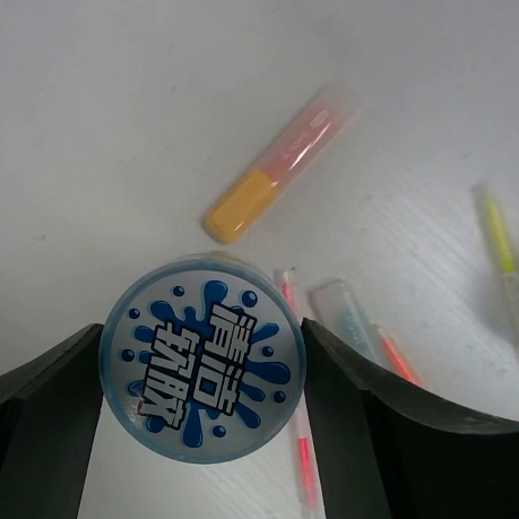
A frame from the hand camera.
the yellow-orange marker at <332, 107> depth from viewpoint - 266 mm
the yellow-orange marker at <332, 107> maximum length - 118 mm
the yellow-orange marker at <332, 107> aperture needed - 23 mm
